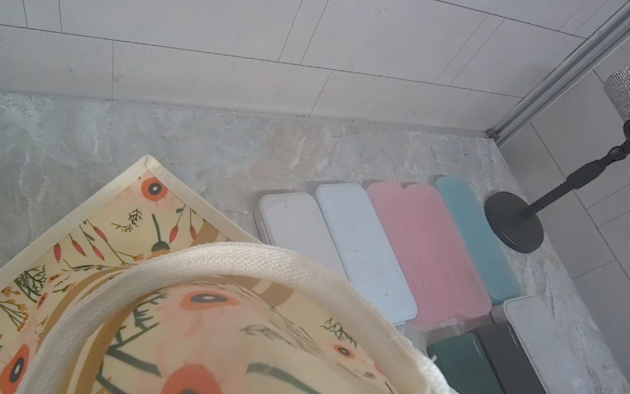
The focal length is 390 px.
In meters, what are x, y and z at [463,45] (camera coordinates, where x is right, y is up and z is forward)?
(0.228, 0.220, 0.719)

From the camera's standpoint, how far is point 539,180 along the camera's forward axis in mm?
873

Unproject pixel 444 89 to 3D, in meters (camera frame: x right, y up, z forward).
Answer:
(0.221, 0.173, 0.786)

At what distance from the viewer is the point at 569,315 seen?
71.1 centimetres

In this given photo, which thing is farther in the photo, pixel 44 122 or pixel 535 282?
pixel 535 282

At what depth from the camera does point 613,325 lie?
76.2cm

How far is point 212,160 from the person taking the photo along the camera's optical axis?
0.536m

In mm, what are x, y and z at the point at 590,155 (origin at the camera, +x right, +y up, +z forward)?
(481, 58, 810)

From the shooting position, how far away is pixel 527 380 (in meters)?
0.567

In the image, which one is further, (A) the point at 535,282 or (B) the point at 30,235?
(A) the point at 535,282

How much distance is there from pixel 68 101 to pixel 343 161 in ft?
1.338

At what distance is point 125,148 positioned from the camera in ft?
1.576

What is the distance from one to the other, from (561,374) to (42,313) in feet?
2.307

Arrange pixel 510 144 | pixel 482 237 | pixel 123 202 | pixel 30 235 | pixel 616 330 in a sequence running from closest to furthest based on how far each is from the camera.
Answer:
1. pixel 30 235
2. pixel 123 202
3. pixel 482 237
4. pixel 616 330
5. pixel 510 144

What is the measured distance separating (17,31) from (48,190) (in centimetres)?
17.5

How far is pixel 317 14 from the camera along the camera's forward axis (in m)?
0.568

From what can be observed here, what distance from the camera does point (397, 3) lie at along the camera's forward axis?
607mm

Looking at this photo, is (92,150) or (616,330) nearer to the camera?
(92,150)

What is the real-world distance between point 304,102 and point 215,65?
0.171m

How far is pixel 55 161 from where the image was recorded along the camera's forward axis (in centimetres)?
42.8

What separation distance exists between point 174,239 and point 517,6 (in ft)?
2.017

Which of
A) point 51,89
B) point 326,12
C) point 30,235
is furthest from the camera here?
point 326,12

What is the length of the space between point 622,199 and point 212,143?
0.711 meters
